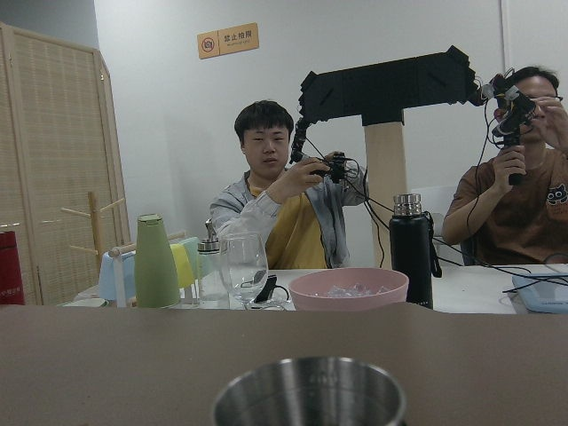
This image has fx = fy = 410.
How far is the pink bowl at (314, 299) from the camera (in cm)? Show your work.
Physical size ≈ 18.9 cm
Edges: (289, 289), (406, 289)
Size in the image = 406 - 289 = 117 px
Distance from the camera = focal length × physical size / size in the image = 410 × 18.9 / 117 = 66.2 cm
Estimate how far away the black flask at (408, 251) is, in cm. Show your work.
Physical size ≈ 6.7 cm
Edges: (391, 252), (429, 250)
Size in the image = √((429 - 391)² + (252 - 250)²) = 38 px
Distance from the camera = focal length × physical size / size in the image = 410 × 6.7 / 38 = 72.3 cm
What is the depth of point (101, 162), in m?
1.863
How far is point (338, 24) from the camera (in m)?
2.344
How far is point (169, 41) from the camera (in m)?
2.652
